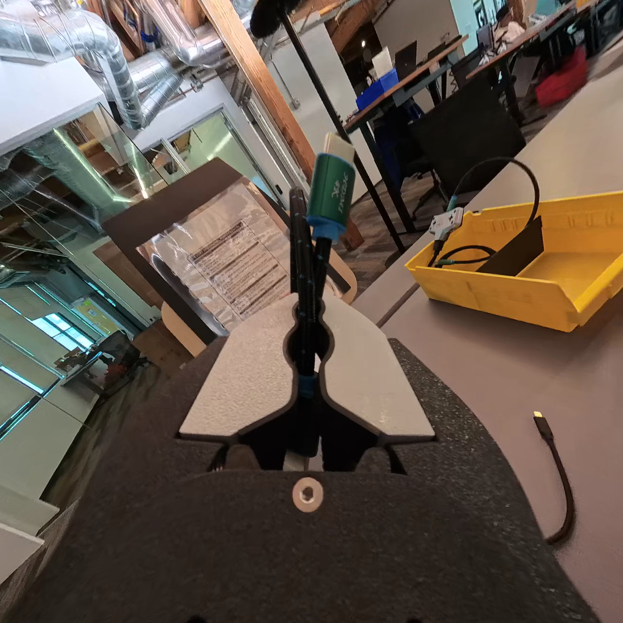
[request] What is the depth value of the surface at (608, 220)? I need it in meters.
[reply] approx. 0.41 meters
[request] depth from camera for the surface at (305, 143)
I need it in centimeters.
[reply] approx. 285 centimeters
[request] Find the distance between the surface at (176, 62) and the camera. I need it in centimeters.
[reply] approx. 273 centimeters
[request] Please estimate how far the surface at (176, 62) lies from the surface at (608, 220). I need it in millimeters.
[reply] approx. 3864 millimeters
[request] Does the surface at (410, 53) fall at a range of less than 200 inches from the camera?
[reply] yes
